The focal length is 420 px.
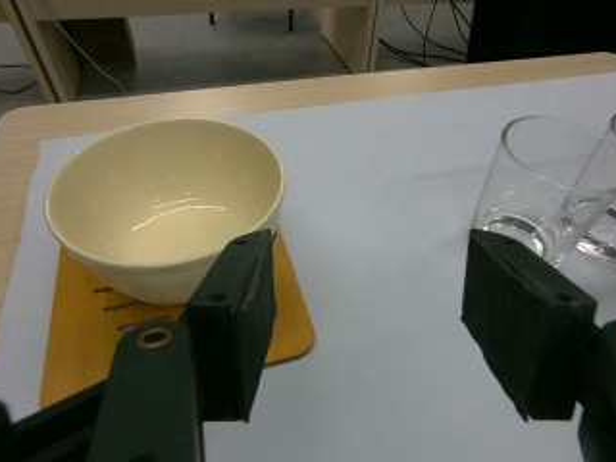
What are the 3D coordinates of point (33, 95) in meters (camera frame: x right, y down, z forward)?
(-1.056, -0.525, 1.675)

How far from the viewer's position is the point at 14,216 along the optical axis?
330mm

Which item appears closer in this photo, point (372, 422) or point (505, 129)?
point (372, 422)

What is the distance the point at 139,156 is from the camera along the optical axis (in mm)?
267

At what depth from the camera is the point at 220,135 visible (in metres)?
0.27

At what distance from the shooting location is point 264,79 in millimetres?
1848

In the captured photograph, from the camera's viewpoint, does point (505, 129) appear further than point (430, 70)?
No

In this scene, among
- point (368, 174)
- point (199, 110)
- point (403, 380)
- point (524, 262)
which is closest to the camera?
point (524, 262)

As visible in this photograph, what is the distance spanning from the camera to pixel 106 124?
0.42 m

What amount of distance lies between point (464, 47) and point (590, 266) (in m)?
2.17

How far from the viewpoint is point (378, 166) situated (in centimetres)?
35.2

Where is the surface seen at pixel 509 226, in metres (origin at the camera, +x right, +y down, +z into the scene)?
(0.122, -0.003, 0.246)

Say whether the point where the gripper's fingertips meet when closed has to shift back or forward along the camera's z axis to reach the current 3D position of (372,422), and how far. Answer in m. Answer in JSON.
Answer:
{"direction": "forward", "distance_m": 0.096}

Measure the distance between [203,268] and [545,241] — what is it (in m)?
0.19

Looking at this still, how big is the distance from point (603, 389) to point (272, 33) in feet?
7.83

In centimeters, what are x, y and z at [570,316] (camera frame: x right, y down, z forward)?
(4.4, 1.4, 6.6)

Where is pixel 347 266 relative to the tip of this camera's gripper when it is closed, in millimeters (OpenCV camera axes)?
(9, 16, 165)

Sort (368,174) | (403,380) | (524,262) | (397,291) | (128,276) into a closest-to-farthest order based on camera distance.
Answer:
(524,262) < (128,276) < (403,380) < (397,291) < (368,174)

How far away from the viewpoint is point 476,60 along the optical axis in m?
1.57

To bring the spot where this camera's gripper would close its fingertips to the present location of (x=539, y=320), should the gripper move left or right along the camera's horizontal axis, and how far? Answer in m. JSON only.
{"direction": "right", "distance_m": 0.023}

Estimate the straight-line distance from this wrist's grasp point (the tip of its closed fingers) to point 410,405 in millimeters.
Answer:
137

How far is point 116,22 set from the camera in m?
1.74

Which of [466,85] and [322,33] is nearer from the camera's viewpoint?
[466,85]

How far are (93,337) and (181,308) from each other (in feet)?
0.16

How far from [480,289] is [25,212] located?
32.3 centimetres

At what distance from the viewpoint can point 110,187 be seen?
0.850 ft
